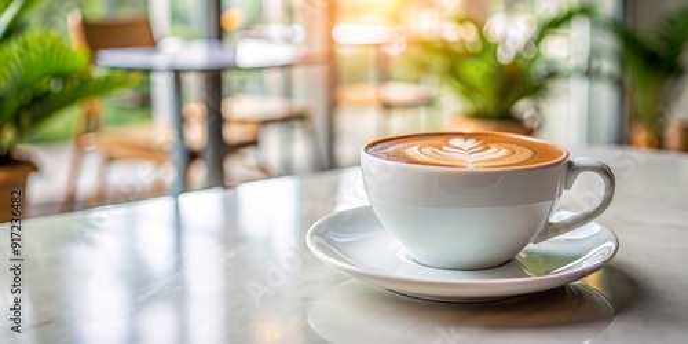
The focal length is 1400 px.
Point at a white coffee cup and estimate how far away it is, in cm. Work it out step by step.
Pixel: (474, 193)
Opposite edges: (366, 193), (611, 196)
Size in the image = √((611 − 366)² + (196 − 193)²) = 245 px
Real size ≈ 12.1 cm
Depth = focal length × real size ÷ size in the image = 1400 × 12.1 ÷ 245 = 69.1 cm
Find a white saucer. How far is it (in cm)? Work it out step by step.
Pixel: (413, 278)
Opposite edges: (311, 251), (608, 262)
Size in the image = √((608 − 311)² + (262 − 251)²) = 297 px
Real size ≈ 15.1 cm
Depth = focal length × real size ÷ size in the image = 1400 × 15.1 ÷ 297 = 71.2 cm
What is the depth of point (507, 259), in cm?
70.4
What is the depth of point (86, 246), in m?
0.751
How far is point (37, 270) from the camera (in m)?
0.725
